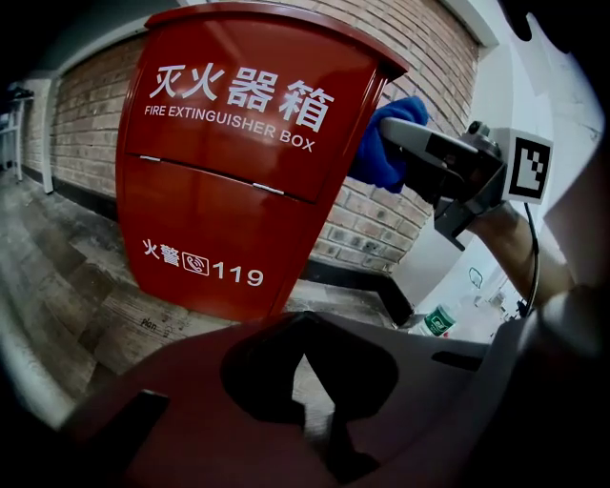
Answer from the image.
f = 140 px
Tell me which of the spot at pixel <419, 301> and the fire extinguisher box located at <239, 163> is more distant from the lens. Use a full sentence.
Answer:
Comparing the fire extinguisher box located at <239, 163> and the spot at pixel <419, 301>, the more distant object is the spot at pixel <419, 301>.
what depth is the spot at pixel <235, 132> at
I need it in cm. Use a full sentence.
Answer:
Measured from the camera, the spot at pixel <235, 132> is 12 centimeters away.
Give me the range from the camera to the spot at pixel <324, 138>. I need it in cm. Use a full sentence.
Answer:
Looking through the camera, the spot at pixel <324, 138> is about 14 centimeters away.
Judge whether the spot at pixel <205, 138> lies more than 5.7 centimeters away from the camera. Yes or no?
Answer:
Yes
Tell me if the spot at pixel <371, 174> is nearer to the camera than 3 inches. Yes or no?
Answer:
No
